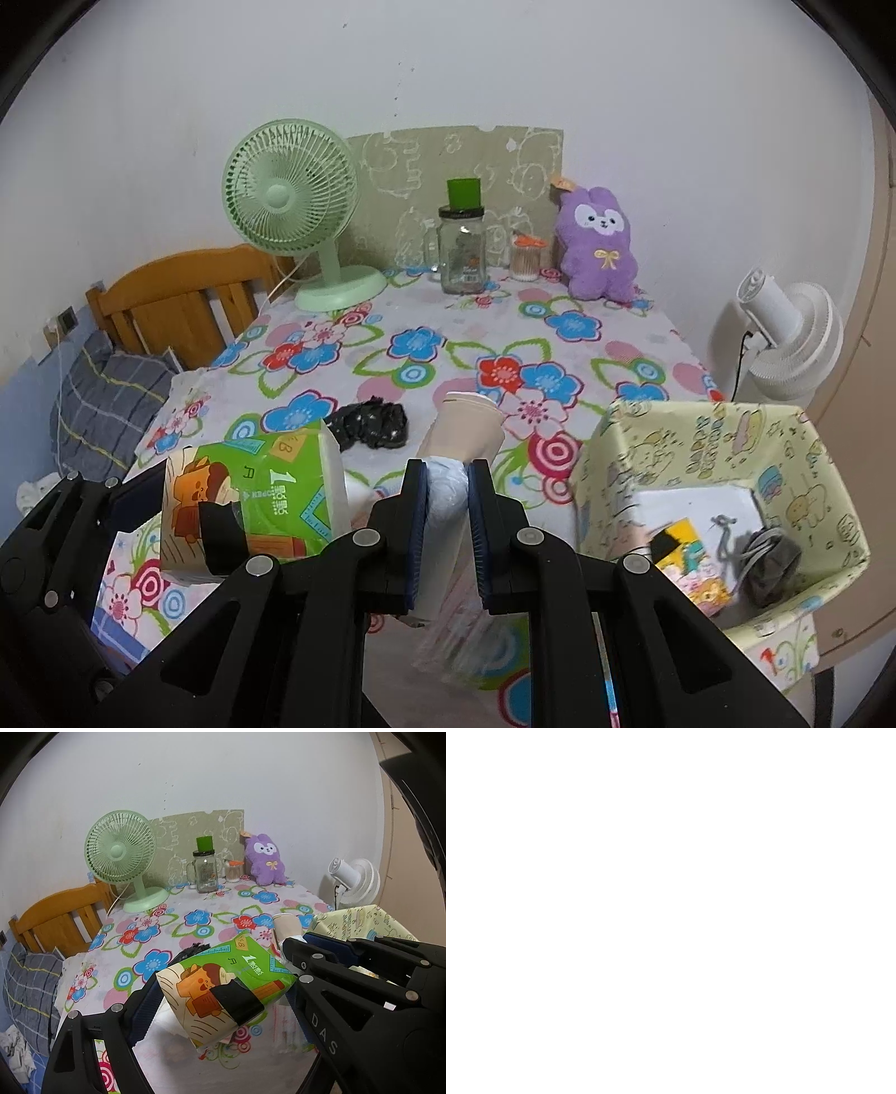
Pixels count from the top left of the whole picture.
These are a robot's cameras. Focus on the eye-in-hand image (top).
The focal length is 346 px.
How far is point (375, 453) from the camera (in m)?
0.30
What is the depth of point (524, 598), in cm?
6.5
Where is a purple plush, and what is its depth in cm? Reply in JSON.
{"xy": [600, 246], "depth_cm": 48.4}
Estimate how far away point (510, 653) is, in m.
0.16
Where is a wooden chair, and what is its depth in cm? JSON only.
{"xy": [169, 303], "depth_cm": 71.6}
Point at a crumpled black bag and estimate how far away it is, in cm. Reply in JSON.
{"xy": [373, 426], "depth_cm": 29.1}
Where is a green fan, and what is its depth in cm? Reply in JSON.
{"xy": [291, 196], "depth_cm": 38.4}
